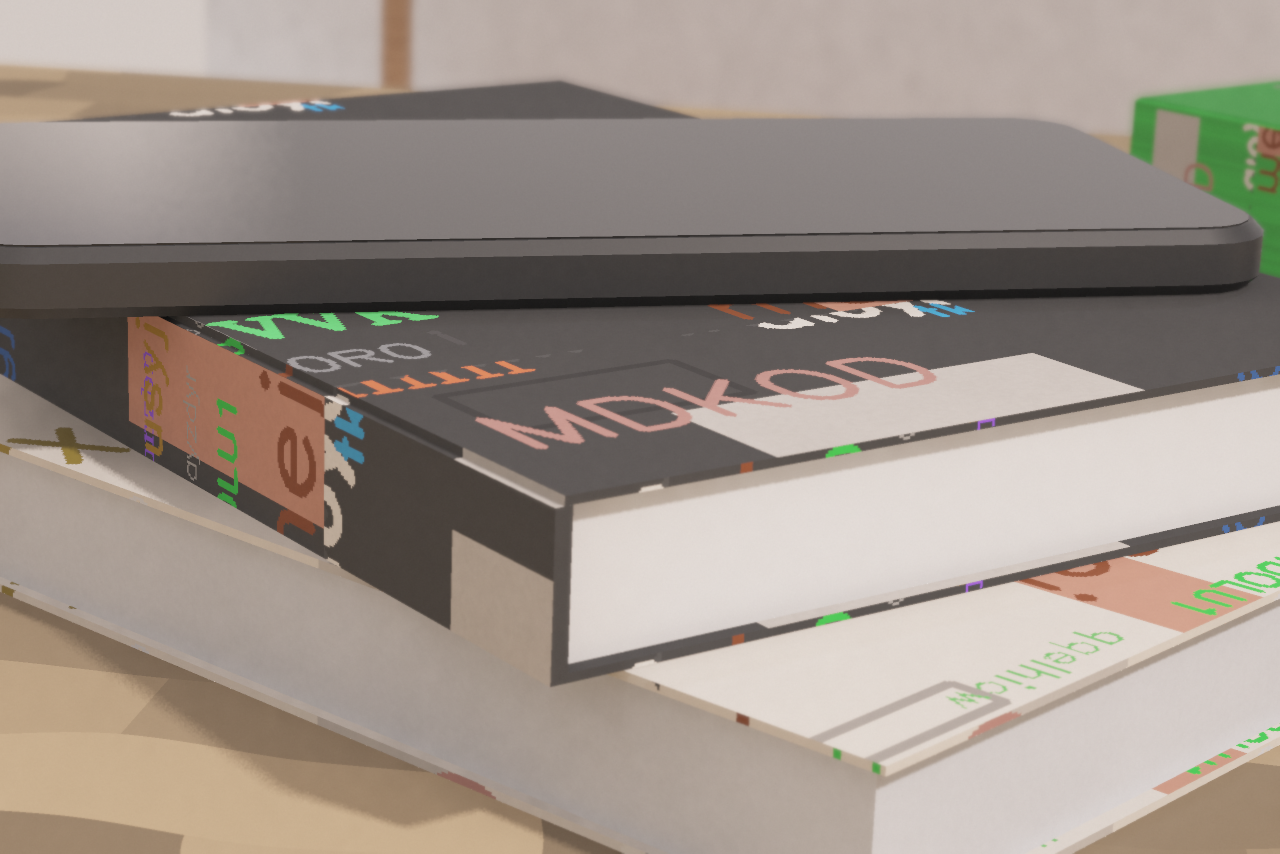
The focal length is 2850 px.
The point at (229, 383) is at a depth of 0.3 metres.
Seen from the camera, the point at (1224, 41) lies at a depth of 4.0 metres.
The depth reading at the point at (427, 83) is 5.2 metres.
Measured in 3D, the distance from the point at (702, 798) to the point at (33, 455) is 0.1 metres.
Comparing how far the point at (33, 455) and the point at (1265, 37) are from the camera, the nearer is the point at (33, 455).
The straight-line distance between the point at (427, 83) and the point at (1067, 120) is 1.4 metres.
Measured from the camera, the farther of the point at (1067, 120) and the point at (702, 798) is the point at (1067, 120).
